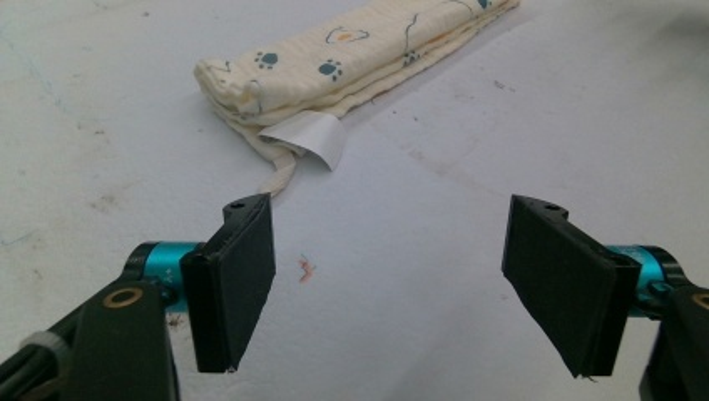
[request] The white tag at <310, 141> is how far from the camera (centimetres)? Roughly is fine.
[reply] That's 19 cm.
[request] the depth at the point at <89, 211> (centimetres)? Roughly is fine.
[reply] I'd estimate 18 cm.
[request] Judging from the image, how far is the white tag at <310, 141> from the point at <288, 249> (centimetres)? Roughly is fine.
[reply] That's roughly 6 cm.
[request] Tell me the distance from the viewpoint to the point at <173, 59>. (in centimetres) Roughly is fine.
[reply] That's 26 cm.
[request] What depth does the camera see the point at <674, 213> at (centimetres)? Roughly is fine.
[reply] It's about 19 cm away.
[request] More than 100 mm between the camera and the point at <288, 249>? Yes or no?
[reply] Yes.
